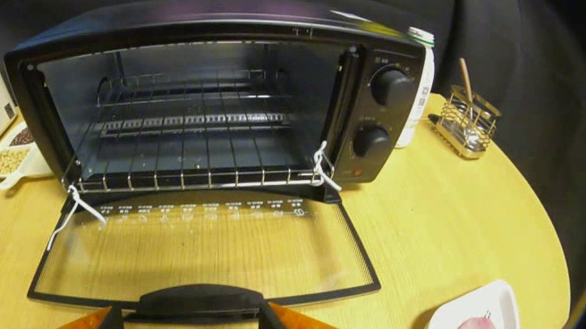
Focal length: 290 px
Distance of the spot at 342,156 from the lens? Approximately 287 millimeters
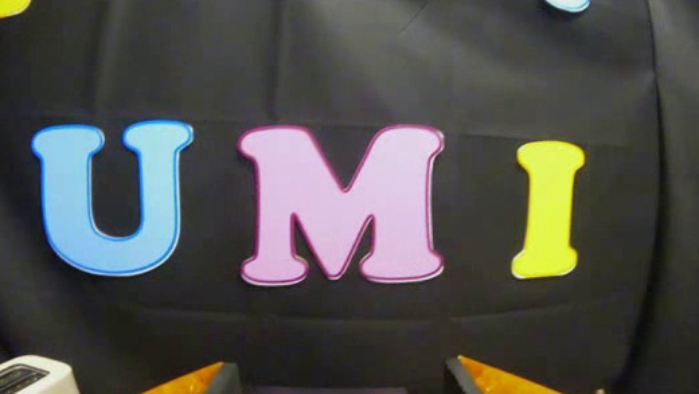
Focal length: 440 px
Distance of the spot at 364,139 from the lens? Approximately 758 millimeters
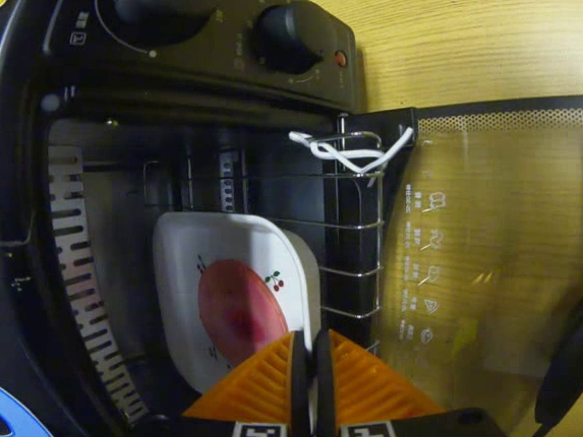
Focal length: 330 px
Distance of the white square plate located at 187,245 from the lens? Approximately 216 millimeters
